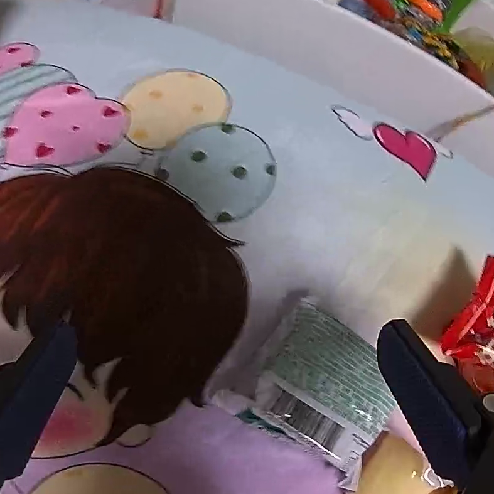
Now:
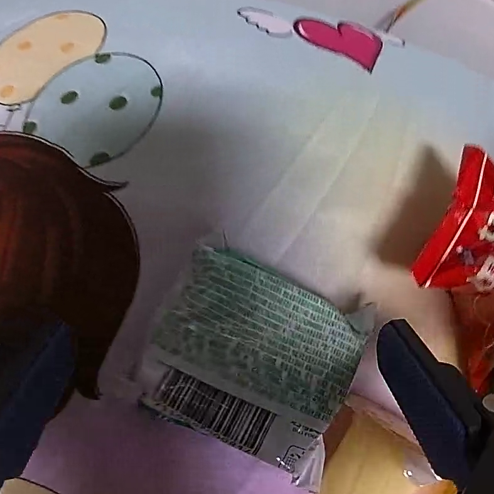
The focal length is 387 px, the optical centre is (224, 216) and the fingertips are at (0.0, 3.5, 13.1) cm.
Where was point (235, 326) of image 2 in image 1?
[325, 364]
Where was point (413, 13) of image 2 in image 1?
[463, 129]
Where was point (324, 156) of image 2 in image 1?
[386, 247]
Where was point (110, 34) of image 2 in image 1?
[233, 107]
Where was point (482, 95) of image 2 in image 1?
out of view
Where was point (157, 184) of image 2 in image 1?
[267, 248]
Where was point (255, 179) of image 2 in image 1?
[338, 257]
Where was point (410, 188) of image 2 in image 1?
[441, 280]
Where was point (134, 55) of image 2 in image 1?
[253, 132]
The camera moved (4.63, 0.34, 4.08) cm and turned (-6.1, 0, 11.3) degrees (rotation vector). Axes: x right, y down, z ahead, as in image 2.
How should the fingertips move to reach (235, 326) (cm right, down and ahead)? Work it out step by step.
Match in image 1: (325, 364)
Lens distortion: too large to triangulate
Depth ≈ 10.6 cm
Right of the camera = (x - centre x) · depth / focal length = (235 - 224) · 10.6 / 387 = 0.3 cm
Down from the camera = (y - centre y) · depth / focal length = (326 - 216) · 10.6 / 387 = 3.0 cm
Offset = (right, down, depth) - fingertips = (0.3, 3.0, 10.6) - (0.0, 3.5, 13.1) = (0.3, -0.5, -2.5) cm
Between the fingers? maybe
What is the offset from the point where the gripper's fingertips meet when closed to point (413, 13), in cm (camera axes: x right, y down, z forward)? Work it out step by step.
Match in image 1: (463, 129)
Lens distortion: too large to triangulate
Depth ≈ 22.5 cm
Right of the camera ≈ 13.6 cm
Down from the camera ≈ -14.6 cm
Offset = (right, down, depth) - fingertips = (13.6, -14.6, 22.5) - (0.0, 3.5, 13.1) = (13.6, -18.1, 9.4) cm
Between the fingers? no
